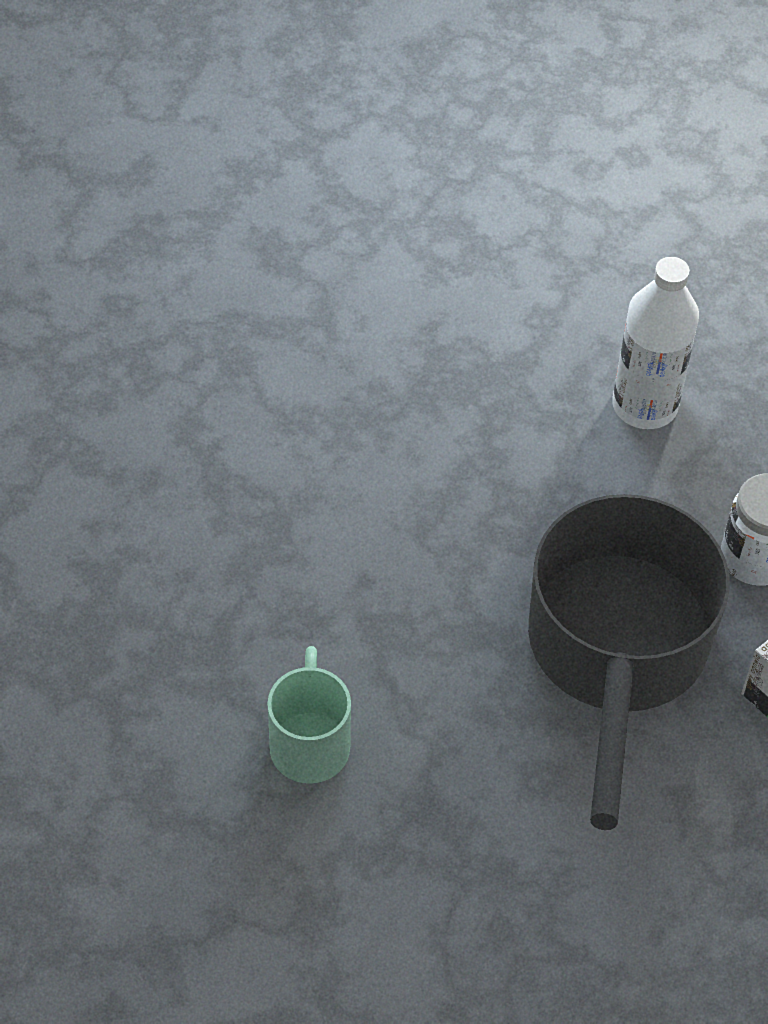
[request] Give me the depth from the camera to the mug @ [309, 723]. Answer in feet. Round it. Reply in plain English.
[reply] Maybe 6 feet.
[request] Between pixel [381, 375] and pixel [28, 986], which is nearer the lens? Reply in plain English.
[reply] The nearer one is pixel [28, 986].
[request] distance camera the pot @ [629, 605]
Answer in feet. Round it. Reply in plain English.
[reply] Maybe 6 feet.
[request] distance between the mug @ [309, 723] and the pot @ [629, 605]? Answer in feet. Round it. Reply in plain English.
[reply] Somewhere around 1 foot.
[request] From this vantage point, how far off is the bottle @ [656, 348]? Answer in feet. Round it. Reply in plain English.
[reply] About 6 feet.
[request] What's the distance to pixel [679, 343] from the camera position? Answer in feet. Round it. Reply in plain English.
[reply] Roughly 6 feet from the viewpoint.
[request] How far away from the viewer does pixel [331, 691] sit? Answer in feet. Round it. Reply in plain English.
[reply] Looks like 6 feet.
